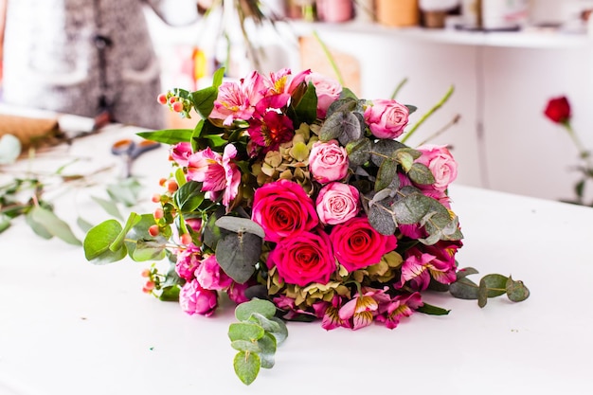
For the pink rose seen at (283, 210), the width is 2.2 in.
The width of the eucalyptus sprig seen at (255, 338) is 1.7 in.
The pink alstroemeria seen at (216, 171) is approximately 1.9 in in width.
